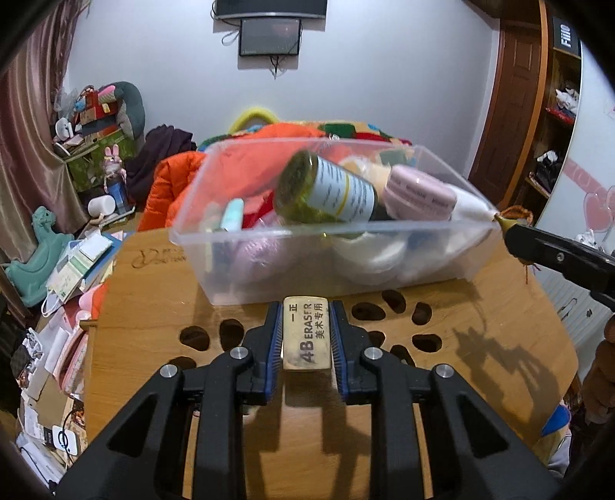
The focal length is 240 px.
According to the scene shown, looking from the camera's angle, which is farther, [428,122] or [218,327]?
[428,122]

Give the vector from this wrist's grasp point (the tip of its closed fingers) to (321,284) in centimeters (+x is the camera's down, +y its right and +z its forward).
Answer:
(-0.9, 1.0, 3.8)

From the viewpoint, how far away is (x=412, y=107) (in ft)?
5.208

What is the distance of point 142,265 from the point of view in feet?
0.622

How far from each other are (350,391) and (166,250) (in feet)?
0.706

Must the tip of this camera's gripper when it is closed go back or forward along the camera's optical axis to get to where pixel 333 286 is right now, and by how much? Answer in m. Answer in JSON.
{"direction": "forward", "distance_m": 0.042}

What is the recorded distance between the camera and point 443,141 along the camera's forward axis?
6.059 feet

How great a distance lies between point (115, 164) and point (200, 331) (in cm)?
102.4

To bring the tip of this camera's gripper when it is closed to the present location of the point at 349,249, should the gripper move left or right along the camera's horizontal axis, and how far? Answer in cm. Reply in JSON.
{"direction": "right", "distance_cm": 2.6}

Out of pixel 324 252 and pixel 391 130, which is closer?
pixel 324 252

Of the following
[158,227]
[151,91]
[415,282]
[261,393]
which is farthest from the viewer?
[151,91]

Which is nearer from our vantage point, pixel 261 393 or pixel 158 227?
pixel 261 393

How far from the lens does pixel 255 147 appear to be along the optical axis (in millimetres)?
233

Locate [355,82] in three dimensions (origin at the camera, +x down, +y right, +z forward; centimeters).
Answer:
(-123.4, 35.3, 141.4)

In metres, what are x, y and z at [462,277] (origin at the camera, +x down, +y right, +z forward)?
(0.030, 0.159, 0.203)

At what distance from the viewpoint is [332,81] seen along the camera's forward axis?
1.397 metres

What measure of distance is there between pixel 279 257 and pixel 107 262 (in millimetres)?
646

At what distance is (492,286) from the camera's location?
0.204 metres

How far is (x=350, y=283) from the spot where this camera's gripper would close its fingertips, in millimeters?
54

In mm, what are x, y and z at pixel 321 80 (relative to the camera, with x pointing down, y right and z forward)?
(-1202, 98, 1379)

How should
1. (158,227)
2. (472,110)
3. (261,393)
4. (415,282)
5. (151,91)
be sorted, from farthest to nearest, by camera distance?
1. (472,110)
2. (151,91)
3. (158,227)
4. (415,282)
5. (261,393)

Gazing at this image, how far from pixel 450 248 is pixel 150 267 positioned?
26.8cm

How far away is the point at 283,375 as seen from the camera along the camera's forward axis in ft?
0.452

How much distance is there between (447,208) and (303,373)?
6.08 inches

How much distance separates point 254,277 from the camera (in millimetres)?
151

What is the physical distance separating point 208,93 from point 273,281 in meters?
1.715

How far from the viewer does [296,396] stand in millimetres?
128
